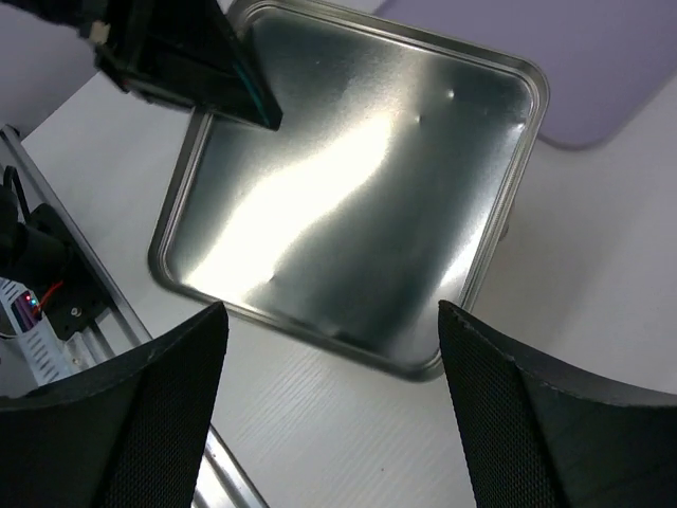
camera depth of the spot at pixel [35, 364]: 45.9 cm
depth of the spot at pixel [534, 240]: 35.9 cm
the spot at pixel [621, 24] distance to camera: 40.6 cm
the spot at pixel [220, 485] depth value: 36.1 cm
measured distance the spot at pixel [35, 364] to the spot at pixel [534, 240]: 53.8 cm
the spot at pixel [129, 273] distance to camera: 47.3 cm
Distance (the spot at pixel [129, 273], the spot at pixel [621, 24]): 58.1 cm
